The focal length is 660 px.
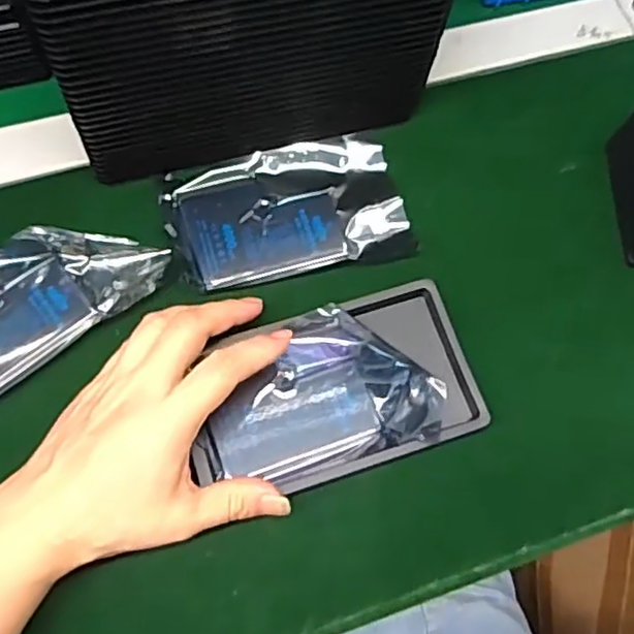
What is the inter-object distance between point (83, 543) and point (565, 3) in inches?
18.98

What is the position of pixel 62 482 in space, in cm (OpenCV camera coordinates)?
(-11.4, 7.4, 29.8)

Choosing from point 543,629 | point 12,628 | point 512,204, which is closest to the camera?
point 12,628

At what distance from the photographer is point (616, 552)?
57.3 centimetres

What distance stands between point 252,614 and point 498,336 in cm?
20.5

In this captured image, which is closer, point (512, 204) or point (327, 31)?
point (327, 31)

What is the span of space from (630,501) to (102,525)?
0.28 meters

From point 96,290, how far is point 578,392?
0.29 meters

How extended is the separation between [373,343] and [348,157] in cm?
12.6

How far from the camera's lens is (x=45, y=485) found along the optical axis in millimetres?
299

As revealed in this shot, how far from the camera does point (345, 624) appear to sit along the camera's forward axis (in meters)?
0.34

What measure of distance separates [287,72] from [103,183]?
132 mm

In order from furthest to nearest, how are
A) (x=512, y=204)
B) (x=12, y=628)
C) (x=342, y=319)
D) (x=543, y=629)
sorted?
(x=543, y=629), (x=512, y=204), (x=342, y=319), (x=12, y=628)

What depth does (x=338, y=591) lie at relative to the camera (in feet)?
1.13

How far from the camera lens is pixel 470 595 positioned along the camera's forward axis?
0.56m

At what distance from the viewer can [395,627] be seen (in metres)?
0.55

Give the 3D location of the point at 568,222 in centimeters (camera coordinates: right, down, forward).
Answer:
(16.1, -6.0, 42.5)

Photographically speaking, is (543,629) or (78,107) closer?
(78,107)

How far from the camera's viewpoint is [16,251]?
1.214 ft

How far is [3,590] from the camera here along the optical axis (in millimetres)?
286

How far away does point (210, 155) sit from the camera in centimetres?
41.2

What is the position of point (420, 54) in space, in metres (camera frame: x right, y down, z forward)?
(0.063, -0.159, 0.402)
